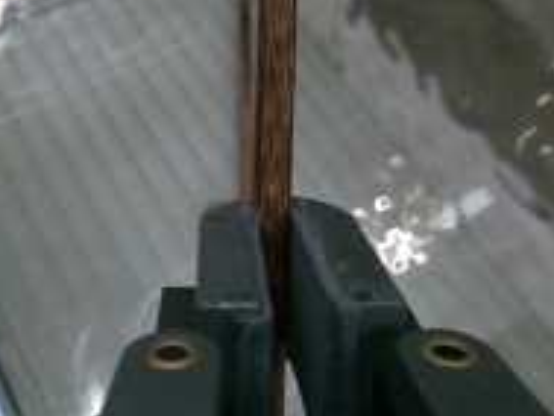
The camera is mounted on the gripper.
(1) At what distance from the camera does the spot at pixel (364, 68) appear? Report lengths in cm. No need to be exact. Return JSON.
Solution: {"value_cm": 26}
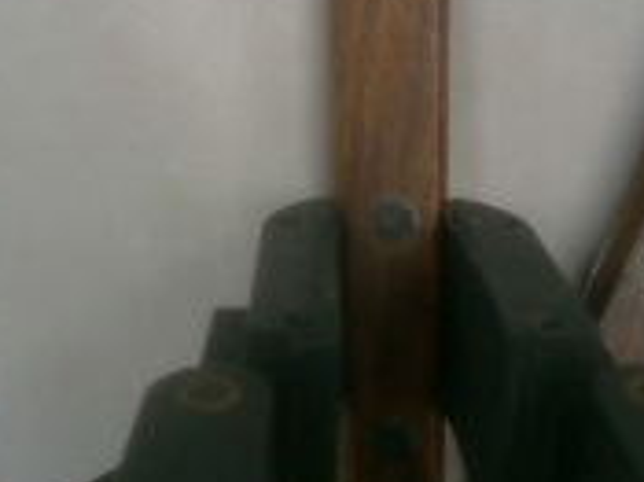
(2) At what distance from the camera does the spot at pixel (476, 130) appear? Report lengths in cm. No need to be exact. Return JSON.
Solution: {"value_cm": 11}
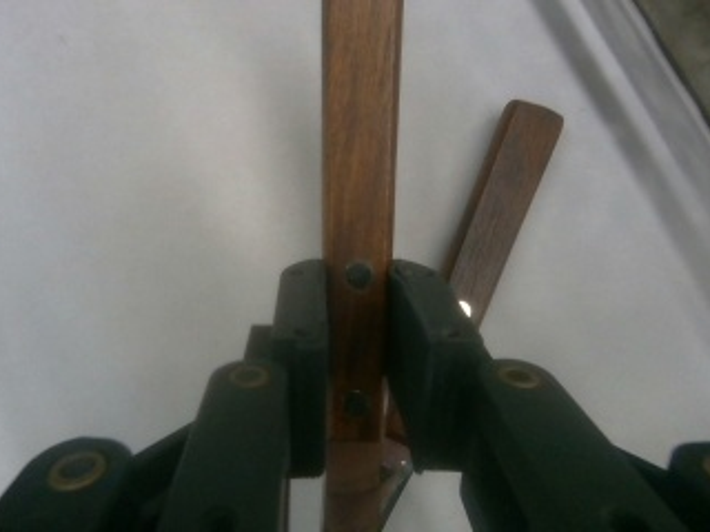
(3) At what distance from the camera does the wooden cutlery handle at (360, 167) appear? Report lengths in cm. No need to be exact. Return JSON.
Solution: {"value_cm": 8}
